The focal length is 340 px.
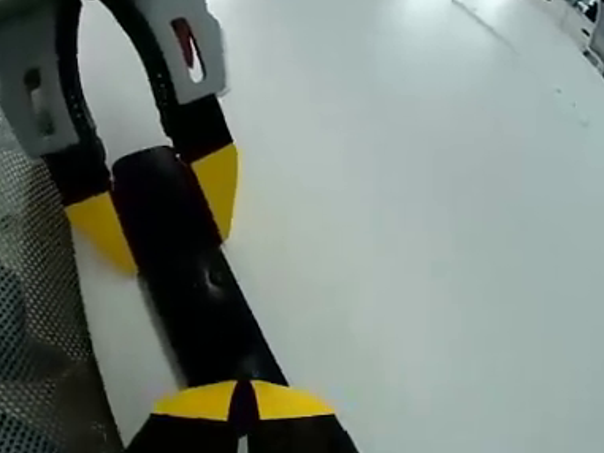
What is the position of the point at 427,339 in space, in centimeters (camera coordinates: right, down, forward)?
(6.8, 5.8, 16.1)

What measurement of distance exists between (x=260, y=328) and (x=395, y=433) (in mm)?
86

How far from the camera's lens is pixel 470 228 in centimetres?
19.9

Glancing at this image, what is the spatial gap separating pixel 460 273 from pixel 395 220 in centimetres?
5.1

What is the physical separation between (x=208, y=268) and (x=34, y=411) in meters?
0.115

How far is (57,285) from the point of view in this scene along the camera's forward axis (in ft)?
0.458

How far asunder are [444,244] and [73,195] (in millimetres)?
196

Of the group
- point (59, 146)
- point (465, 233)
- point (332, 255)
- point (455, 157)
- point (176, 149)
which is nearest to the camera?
point (59, 146)

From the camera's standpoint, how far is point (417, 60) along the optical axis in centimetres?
28.6

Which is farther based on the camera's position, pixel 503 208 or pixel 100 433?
pixel 503 208

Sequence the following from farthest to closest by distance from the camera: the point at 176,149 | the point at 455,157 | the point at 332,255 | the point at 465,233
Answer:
the point at 455,157 > the point at 465,233 > the point at 332,255 > the point at 176,149

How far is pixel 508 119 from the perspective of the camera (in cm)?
27.5

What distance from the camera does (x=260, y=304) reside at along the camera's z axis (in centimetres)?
15.4

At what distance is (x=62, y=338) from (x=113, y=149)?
0.118m

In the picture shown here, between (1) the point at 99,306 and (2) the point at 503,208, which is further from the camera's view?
(2) the point at 503,208

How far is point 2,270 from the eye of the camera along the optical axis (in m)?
0.119

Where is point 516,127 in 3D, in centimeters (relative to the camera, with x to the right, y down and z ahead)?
(21.7, -9.6, 27.2)

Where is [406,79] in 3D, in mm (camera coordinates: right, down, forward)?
(96, -126, 264)

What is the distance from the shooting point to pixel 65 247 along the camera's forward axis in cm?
15.1

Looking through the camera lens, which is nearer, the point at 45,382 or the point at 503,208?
the point at 45,382

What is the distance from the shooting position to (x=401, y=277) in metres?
0.174

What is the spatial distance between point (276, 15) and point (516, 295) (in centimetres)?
31.7

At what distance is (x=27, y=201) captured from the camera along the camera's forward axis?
145 millimetres
